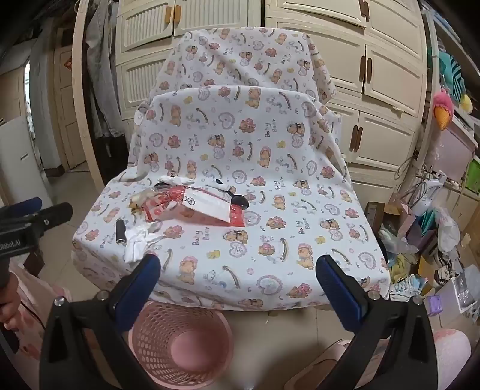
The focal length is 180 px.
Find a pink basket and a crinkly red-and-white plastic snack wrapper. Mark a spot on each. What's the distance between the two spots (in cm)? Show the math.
Pink basket: pixel (184, 347), depth ≈ 42.7 cm
Crinkly red-and-white plastic snack wrapper: pixel (197, 199), depth ≈ 27.1 cm
Difference across the image ≈ 47.3 cm
Depth difference = 42.7 − 27.1 = 15.6 cm
Total distance = √(difference across the image² + depth difference²) = √(47.3² + 15.6²) = 49.8 cm
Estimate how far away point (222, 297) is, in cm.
23.7
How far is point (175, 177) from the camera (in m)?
0.37
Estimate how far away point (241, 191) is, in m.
0.38
